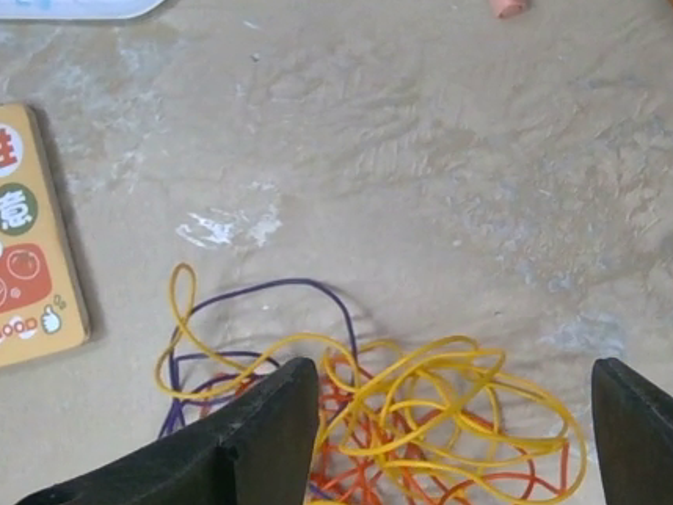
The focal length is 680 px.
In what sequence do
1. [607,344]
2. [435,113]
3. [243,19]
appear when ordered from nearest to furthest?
1. [607,344]
2. [435,113]
3. [243,19]

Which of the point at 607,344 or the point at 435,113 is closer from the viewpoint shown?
the point at 607,344

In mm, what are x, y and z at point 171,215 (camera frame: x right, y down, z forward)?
(-66, -15, 300)

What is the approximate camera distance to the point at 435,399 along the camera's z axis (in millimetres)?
262

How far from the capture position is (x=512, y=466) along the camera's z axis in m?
0.254

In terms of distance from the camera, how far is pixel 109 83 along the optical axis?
0.309 meters

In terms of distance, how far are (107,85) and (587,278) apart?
212mm

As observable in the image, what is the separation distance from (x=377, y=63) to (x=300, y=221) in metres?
0.069

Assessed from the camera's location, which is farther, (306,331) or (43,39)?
(43,39)

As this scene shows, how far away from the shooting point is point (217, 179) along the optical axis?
0.962ft

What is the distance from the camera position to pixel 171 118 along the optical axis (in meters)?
0.299

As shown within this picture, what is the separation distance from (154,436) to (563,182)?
20.1 centimetres

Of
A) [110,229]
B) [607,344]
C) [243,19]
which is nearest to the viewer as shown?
[607,344]

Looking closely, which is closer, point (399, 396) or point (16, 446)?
point (399, 396)

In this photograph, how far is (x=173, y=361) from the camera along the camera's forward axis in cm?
29.8

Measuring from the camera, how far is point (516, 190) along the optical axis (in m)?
0.253

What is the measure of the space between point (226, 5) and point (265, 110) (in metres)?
0.045

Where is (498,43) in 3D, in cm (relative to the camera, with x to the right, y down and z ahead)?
(6.1, -7.9, 25.5)

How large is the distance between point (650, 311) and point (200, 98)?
0.198 metres

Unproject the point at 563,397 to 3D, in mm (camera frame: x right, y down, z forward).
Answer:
(86, 55, 247)

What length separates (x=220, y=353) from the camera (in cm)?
29.3

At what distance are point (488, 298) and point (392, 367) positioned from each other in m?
0.045

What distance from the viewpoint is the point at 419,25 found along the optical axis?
0.265 meters
